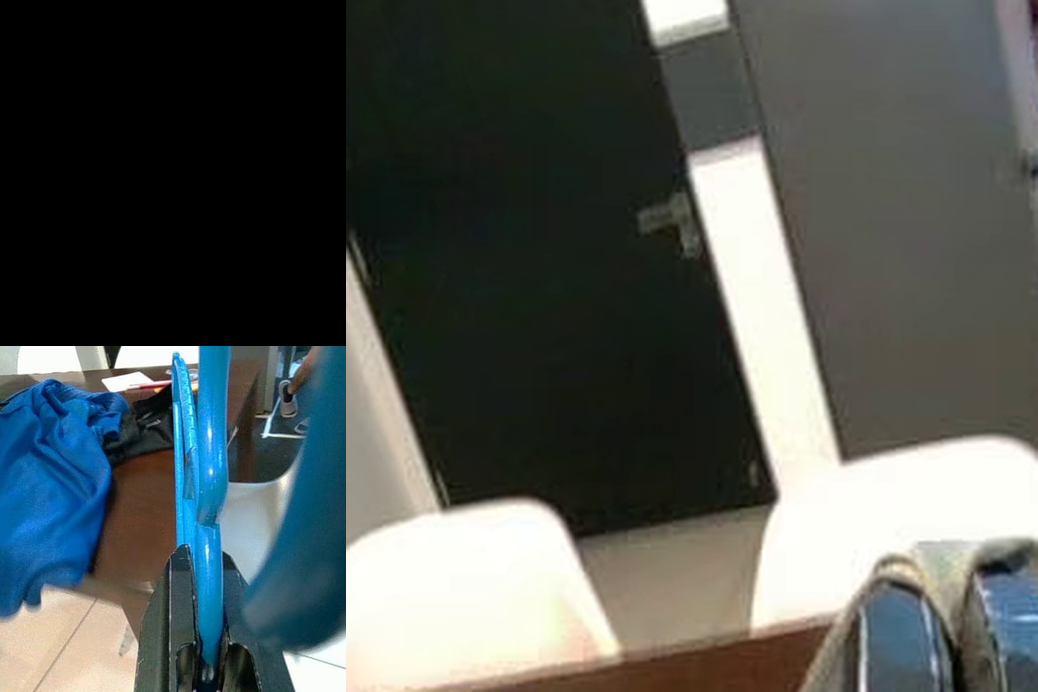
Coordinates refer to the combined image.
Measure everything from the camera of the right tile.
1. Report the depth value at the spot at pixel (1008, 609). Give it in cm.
8.9 cm
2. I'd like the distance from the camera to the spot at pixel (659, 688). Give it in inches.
30.8 in
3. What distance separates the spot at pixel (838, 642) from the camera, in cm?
8.8 cm
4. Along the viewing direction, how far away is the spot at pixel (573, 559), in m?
0.971 m
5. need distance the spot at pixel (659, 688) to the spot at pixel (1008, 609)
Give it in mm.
726 mm
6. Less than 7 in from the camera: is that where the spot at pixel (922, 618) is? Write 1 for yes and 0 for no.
1
